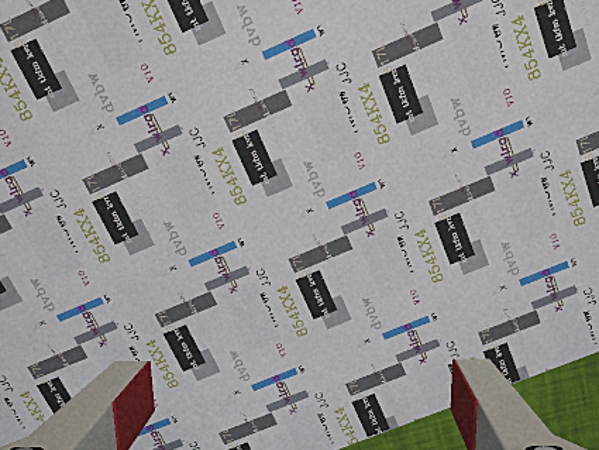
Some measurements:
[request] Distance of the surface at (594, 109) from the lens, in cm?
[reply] I'd say 16.6 cm.
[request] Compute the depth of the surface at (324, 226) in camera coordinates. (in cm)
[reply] It's roughly 18.0 cm from the lens.
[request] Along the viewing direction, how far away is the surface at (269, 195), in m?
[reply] The depth is 0.178 m.
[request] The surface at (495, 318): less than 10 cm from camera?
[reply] No.
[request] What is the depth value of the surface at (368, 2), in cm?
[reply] I'd estimate 16.4 cm.
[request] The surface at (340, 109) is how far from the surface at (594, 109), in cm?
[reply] The distance is about 9.1 cm.
